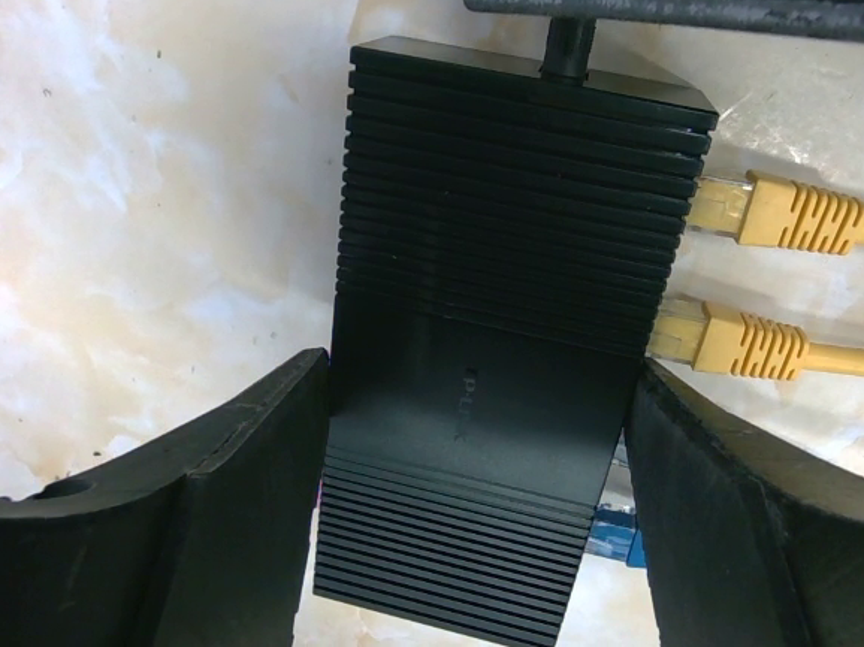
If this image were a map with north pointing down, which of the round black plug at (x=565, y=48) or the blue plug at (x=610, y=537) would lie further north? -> The blue plug
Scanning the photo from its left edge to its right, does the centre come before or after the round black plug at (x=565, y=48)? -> Before
